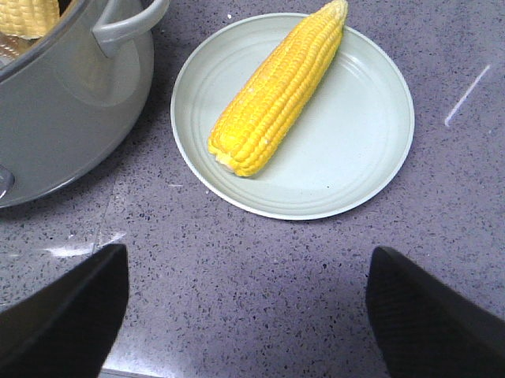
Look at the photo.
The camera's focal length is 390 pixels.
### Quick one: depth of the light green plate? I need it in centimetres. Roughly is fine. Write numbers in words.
Thirty-three centimetres.

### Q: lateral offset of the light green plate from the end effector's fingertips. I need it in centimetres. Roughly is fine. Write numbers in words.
Eight centimetres right.

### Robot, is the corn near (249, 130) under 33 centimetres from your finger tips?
Yes.

